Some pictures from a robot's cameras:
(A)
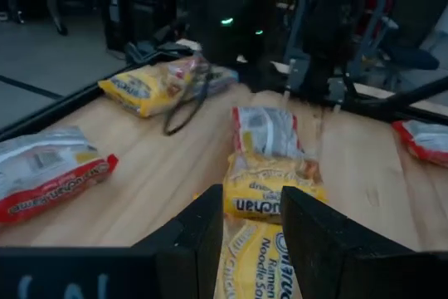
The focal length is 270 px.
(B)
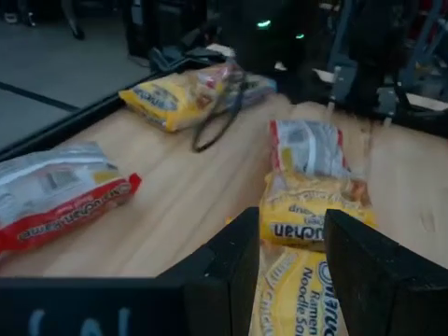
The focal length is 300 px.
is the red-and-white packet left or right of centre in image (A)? Left
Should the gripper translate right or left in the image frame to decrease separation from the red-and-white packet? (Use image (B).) Left
